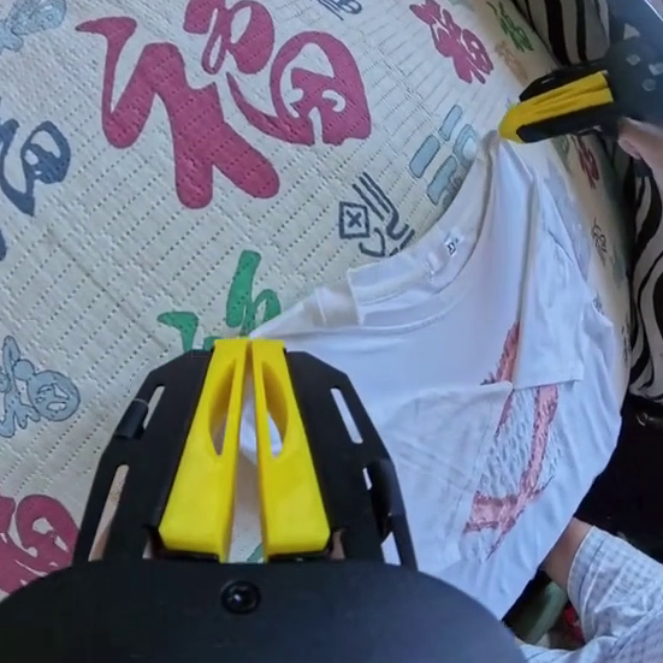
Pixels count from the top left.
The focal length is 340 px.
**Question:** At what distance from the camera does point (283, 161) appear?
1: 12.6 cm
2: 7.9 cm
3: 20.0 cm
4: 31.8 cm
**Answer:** 3: 20.0 cm

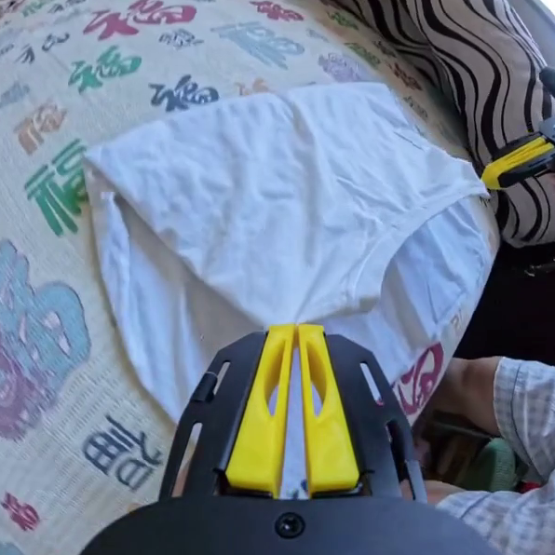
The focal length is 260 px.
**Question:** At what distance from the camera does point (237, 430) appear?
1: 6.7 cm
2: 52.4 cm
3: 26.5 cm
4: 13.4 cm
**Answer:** 1: 6.7 cm

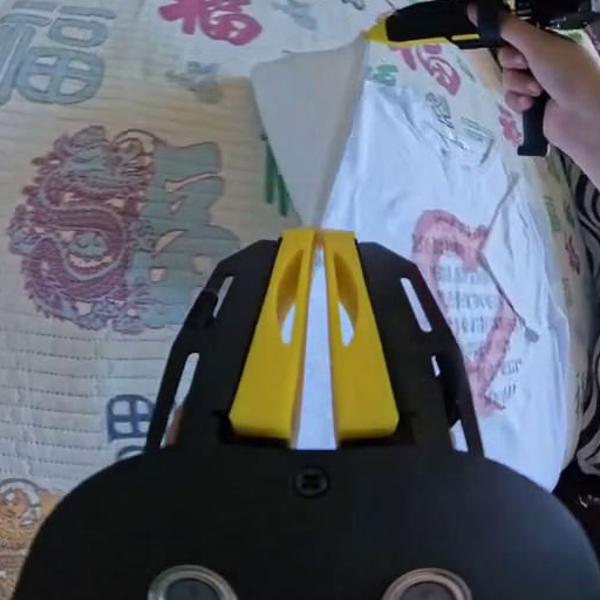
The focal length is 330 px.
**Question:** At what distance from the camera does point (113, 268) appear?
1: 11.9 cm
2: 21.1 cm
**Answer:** 2: 21.1 cm

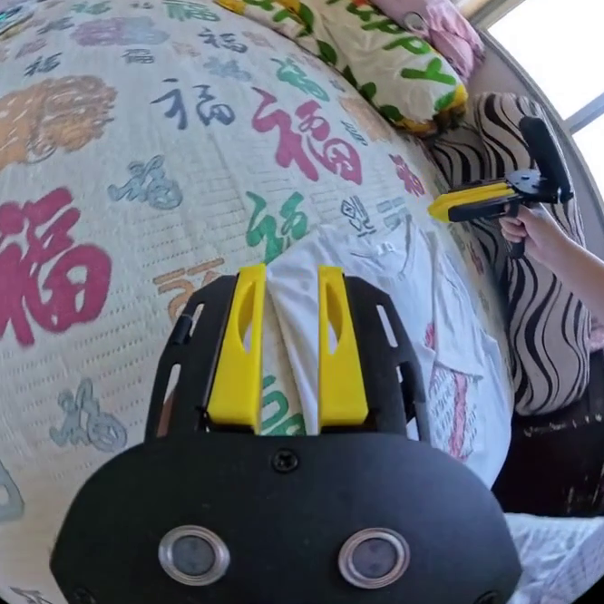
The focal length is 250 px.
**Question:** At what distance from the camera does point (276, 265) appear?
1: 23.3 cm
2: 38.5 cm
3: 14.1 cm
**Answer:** 1: 23.3 cm

